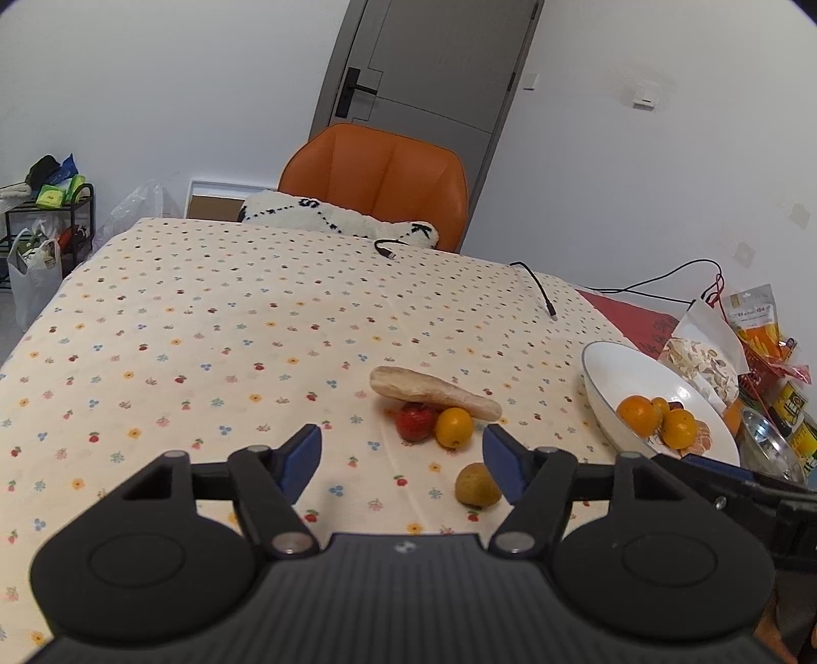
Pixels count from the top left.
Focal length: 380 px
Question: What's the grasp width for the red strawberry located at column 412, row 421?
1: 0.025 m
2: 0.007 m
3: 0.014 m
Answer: 1: 0.025 m

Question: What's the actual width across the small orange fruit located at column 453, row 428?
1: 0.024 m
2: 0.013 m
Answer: 1: 0.024 m

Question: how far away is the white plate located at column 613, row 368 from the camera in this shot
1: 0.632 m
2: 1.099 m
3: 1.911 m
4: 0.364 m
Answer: 4: 0.364 m

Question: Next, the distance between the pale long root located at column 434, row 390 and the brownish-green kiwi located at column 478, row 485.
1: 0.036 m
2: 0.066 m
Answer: 2: 0.066 m

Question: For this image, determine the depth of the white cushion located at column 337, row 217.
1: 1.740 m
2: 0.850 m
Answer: 2: 0.850 m

